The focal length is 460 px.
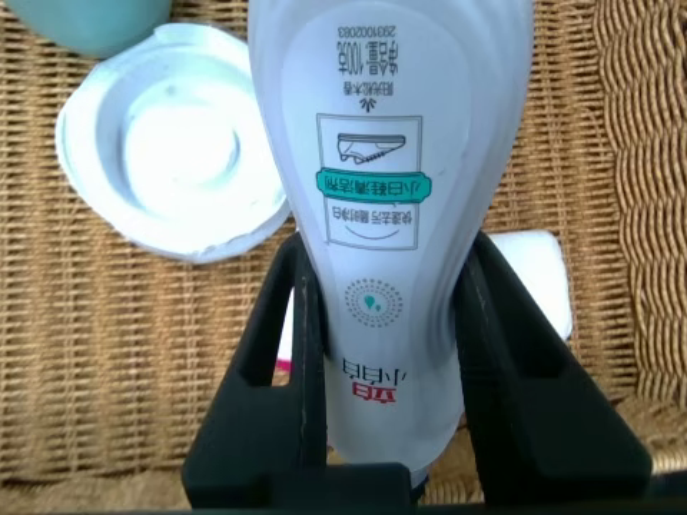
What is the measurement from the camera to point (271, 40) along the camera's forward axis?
7.1cm

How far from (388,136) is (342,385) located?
0.06 m

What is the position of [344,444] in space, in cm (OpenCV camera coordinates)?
(0.0, 4.8, 11.9)

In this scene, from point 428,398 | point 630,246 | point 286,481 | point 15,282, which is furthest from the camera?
point 630,246

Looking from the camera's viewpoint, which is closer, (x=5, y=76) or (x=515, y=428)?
(x=515, y=428)

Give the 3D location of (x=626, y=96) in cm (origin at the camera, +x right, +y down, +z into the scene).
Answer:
(15.7, -8.9, 25.4)

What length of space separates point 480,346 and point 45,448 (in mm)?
218

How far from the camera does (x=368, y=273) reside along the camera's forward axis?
0.292 feet

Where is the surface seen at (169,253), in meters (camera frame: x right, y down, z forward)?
(-0.078, -0.002, 0.207)

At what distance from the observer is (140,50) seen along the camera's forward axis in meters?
0.20

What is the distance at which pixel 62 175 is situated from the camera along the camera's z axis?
0.745 ft

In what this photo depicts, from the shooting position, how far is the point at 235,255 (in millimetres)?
227

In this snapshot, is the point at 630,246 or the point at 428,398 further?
the point at 630,246

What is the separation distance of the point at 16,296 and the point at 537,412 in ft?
0.78

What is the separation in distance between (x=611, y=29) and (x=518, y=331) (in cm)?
25.5

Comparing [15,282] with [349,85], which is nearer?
[349,85]

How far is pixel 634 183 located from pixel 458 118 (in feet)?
0.75

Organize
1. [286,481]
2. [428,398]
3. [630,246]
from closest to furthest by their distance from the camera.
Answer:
[286,481] → [428,398] → [630,246]

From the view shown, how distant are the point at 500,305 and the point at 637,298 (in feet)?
0.68

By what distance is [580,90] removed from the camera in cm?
27.3

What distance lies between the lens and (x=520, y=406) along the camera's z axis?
0.07 meters

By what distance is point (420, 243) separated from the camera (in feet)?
0.28

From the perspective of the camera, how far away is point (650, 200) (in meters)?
0.24
